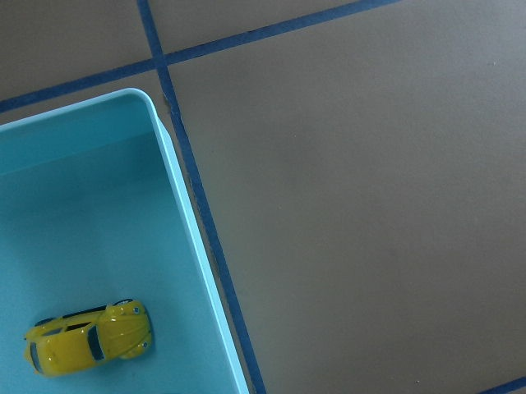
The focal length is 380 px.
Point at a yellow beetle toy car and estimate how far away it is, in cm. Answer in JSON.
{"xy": [79, 341], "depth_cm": 31.1}
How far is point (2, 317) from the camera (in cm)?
34.5
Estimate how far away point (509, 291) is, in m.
0.374
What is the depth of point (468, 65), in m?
0.367
